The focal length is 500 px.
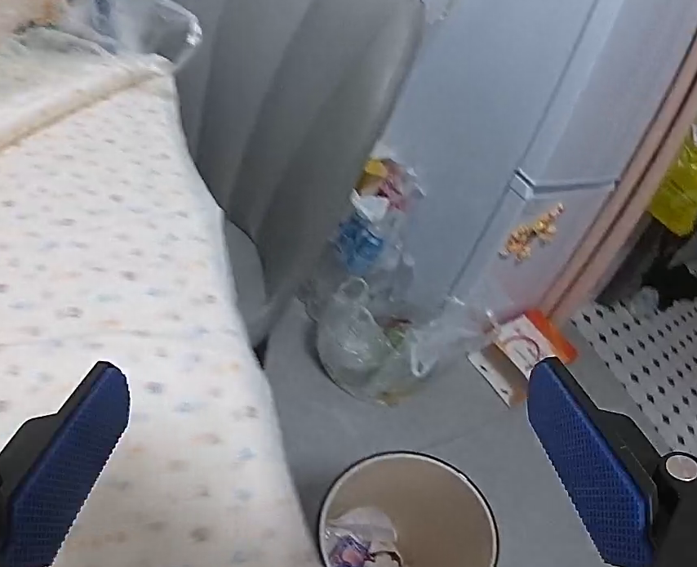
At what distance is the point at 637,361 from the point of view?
1614 mm

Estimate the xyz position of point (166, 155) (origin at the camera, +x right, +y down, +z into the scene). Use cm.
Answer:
(-16.3, -11.2, 41.8)

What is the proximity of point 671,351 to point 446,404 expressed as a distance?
3.798 feet

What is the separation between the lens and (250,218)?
81.5 centimetres

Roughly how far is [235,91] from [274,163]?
145mm

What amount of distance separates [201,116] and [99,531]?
731 millimetres

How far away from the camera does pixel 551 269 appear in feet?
4.341

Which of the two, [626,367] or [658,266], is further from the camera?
[658,266]

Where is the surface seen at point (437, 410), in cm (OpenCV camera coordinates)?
(22.6, 32.4, 123.5)

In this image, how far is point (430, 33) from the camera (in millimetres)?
1099

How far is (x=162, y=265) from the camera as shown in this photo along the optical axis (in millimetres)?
325

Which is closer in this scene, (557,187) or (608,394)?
(557,187)

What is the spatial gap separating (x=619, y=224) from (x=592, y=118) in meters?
0.454

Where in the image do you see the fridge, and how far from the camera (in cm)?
[555,27], 82.9 cm

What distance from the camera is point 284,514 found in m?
0.234

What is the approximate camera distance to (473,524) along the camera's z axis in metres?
0.617

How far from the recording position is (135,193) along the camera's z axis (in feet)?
1.205

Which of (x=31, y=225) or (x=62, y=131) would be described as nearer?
(x=31, y=225)
